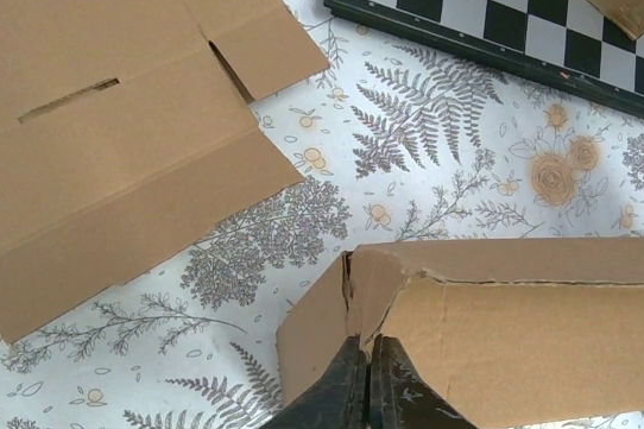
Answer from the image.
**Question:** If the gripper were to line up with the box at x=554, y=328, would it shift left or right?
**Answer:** right

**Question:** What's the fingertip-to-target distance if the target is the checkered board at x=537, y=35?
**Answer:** 354 millimetres

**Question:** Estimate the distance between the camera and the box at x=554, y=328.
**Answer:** 190 millimetres

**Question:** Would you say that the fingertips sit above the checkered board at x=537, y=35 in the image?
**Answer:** no

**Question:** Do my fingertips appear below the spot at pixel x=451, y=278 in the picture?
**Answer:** yes

